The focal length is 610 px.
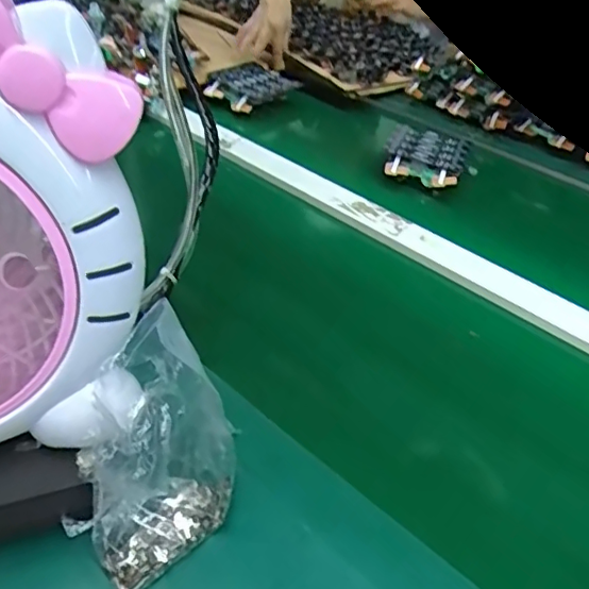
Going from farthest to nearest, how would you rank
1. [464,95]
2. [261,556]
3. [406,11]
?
[406,11] > [464,95] > [261,556]

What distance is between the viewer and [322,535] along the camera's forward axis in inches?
16.26

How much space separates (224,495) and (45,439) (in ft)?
0.416

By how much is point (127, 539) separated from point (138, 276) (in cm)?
17.4

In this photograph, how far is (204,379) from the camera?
0.410 meters

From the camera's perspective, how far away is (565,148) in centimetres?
96.7

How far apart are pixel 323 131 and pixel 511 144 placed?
378 mm

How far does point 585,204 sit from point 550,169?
10.9cm

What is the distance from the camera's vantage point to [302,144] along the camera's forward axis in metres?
1.290

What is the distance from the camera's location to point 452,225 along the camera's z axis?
3.833 feet

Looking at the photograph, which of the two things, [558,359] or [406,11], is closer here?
[558,359]

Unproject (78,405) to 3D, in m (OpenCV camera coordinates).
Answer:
(-0.131, 0.067, 0.366)

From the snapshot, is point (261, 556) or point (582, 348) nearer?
point (261, 556)

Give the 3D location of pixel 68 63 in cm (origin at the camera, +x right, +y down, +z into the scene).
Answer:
(-11.3, -11.6, 30.4)

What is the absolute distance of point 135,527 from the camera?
1.286ft

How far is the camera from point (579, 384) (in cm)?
81.0

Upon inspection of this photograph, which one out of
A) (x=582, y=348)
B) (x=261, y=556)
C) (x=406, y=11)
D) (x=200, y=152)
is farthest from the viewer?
(x=406, y=11)

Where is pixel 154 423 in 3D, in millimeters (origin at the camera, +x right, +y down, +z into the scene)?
(-77, 71, 333)

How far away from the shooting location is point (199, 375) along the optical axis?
0.404m

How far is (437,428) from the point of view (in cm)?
82.5

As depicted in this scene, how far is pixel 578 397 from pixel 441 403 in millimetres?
183

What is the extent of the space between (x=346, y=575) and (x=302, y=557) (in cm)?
3.0

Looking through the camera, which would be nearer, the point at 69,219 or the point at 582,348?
the point at 69,219
